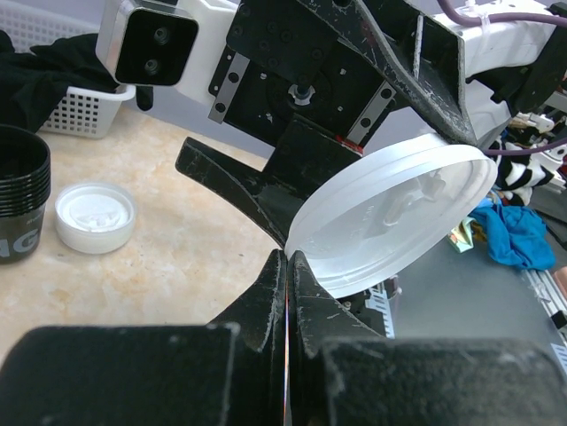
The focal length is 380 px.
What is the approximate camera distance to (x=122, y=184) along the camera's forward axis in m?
0.593

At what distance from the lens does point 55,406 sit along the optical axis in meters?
0.030

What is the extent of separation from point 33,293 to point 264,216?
0.350 metres

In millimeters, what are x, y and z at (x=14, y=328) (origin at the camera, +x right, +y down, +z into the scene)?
(-273, 117, 387)

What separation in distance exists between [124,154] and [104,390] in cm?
67.1

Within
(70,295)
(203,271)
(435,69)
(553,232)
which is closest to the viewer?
(435,69)

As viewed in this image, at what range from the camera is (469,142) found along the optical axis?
0.444 ft

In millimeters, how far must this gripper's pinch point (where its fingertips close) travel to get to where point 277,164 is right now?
102

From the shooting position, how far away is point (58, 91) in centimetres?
52.7

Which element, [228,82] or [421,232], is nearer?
[421,232]

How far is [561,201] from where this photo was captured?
143.71 inches

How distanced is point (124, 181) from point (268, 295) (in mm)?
558

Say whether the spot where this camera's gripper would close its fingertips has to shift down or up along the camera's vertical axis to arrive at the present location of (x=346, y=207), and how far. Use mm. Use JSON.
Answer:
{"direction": "up", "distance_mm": 21}

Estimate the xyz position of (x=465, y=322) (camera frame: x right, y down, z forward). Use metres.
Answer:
(0.307, 0.185, 0.639)

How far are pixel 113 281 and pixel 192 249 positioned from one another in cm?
11.7

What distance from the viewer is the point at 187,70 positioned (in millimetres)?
222

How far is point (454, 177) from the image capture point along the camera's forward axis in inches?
5.64

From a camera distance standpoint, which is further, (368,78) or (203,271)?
(203,271)

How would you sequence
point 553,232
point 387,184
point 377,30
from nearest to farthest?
point 387,184 < point 377,30 < point 553,232

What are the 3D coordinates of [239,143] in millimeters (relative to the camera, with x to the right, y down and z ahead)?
(-92, -146, 808)

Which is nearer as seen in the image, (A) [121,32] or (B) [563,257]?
(A) [121,32]

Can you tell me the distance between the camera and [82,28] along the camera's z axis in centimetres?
70.4

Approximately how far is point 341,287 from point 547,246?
2.960 ft

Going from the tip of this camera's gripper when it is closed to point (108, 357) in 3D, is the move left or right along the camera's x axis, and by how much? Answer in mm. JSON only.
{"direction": "left", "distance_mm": 16}

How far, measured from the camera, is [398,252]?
0.173 meters

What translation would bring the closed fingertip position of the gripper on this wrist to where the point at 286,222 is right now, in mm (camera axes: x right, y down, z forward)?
(0, -14, 58)

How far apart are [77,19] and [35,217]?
48.0 centimetres
